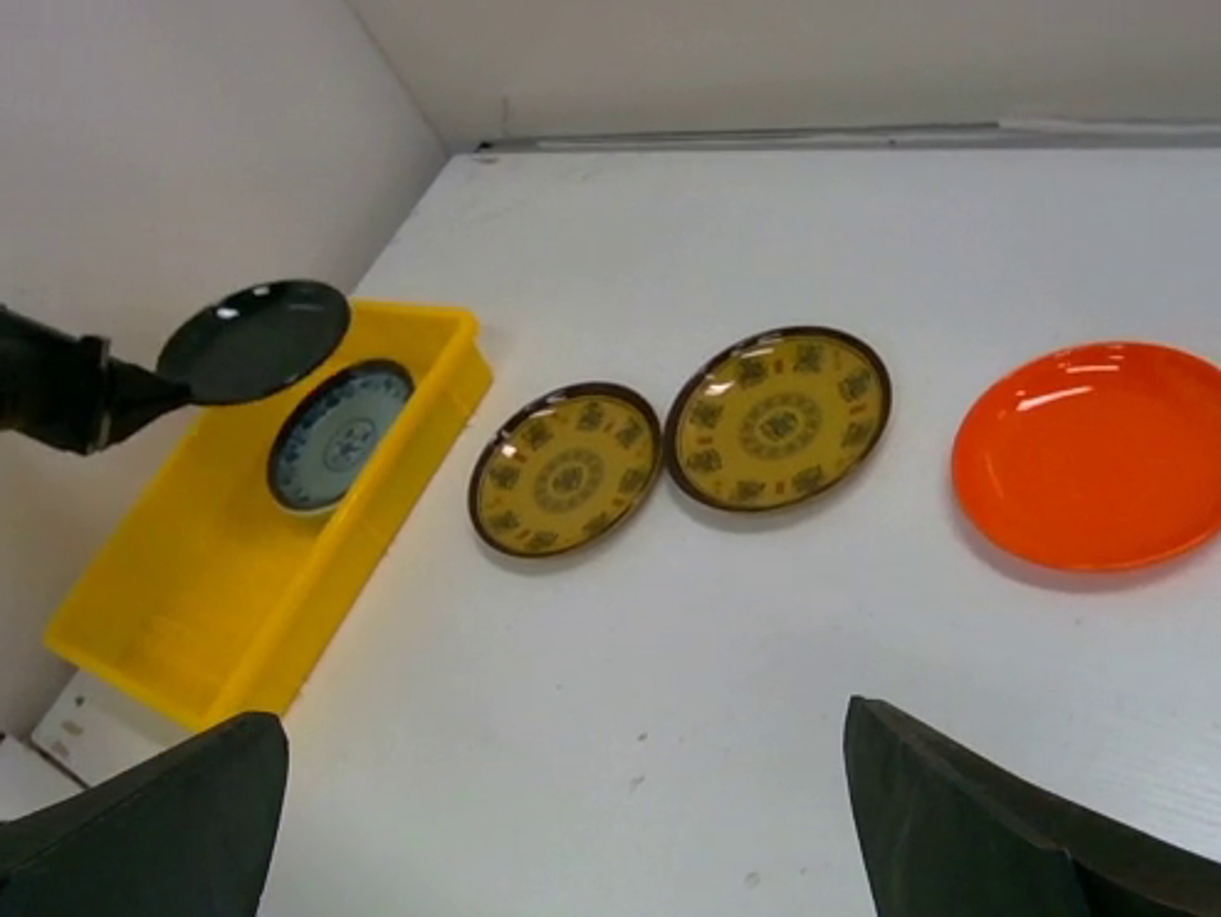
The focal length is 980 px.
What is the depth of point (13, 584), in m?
0.809
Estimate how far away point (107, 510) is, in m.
0.859
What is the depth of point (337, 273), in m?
0.989
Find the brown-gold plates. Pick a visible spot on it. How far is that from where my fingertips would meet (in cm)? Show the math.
Where the fingertips would meet: at (563, 726), depth ≈ 14.9 cm
Brown-gold plates: at (564, 468), depth ≈ 70.2 cm
Ahead = object depth − fingertip depth = 70.2 − 14.9 = 55.3 cm
Right of the fingertips ≈ -1.9 cm
Down from the fingertips ≈ -11.4 cm
Distance = √(ahead² + right² + down²) = √(55.3² + (-1.9)² + (-11.4)²) = 56.5 cm
